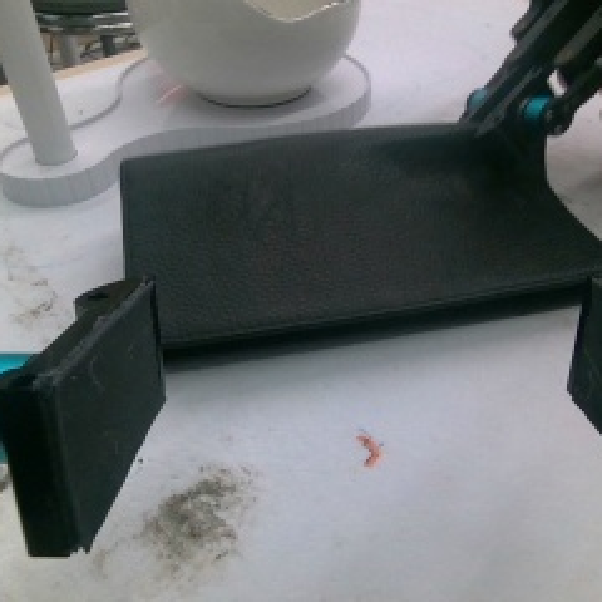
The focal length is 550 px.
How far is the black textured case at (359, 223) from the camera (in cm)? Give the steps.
Actual size ≈ 19.1 cm
Opposite edges: (127, 257), (556, 196)
Size in pixels = sqrt((556 - 127)^2 + (257 - 196)^2) = 433 px
Depth = focal length * actual size / size in pixels = 550 * 19.1 / 433 = 24.3 cm
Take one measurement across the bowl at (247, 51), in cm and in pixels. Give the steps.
Actual size ≈ 11.1 cm
Opposite edges: (149, 52), (344, 52)
Size in pixels = 344 - 149 = 195 px
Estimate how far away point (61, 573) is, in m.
0.140
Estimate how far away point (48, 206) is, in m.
0.270
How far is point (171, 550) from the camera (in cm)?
14.5
